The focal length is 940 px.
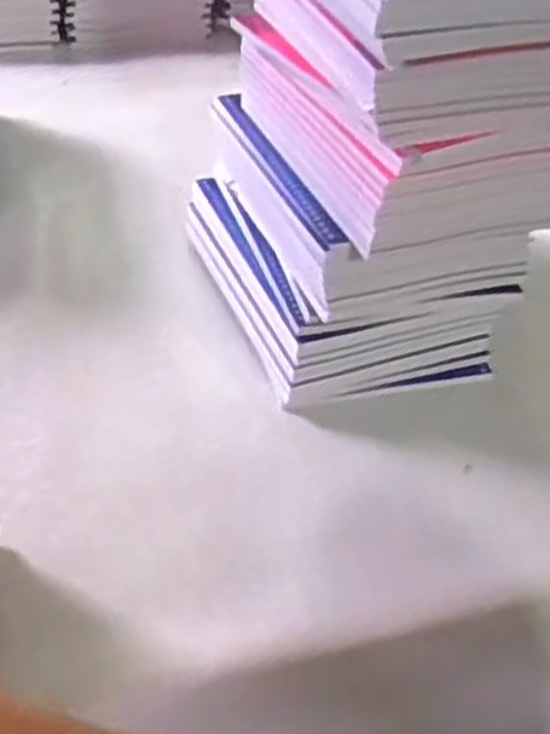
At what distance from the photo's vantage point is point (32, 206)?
740 millimetres

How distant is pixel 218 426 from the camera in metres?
0.577

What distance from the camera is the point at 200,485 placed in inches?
21.35

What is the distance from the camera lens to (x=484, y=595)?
51.4 cm

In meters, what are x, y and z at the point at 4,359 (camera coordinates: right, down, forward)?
(-0.180, -0.005, 0.627)

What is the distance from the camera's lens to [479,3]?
55.9cm

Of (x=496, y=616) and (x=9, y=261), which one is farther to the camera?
(x=9, y=261)

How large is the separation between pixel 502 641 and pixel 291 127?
32.2 cm

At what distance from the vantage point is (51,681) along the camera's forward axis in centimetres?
46.5

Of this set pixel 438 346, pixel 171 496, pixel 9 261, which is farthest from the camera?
pixel 9 261

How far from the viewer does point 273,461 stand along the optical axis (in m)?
0.561

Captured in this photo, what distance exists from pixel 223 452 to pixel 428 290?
170mm

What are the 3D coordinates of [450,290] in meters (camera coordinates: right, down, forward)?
(0.114, -0.050, 0.608)

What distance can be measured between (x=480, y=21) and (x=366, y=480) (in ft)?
0.950

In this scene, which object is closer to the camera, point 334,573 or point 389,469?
point 334,573

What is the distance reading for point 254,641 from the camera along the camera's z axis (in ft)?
1.547

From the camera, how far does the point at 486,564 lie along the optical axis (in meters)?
0.524

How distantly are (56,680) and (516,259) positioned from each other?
37.0 centimetres

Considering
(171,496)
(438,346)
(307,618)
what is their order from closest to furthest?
(307,618) → (171,496) → (438,346)

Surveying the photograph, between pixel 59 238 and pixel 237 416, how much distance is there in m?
0.236

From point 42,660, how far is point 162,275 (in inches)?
12.01

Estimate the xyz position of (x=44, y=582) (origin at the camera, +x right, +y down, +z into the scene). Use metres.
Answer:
(-0.119, 0.110, 0.496)
